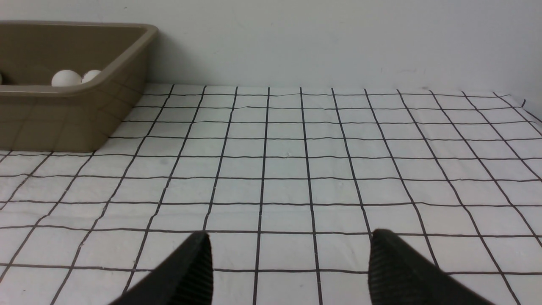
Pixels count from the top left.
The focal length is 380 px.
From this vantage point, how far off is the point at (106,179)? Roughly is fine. About 402mm.
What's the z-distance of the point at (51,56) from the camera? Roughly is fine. About 556mm.
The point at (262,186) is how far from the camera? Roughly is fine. About 394mm.
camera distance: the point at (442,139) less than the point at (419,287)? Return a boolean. False
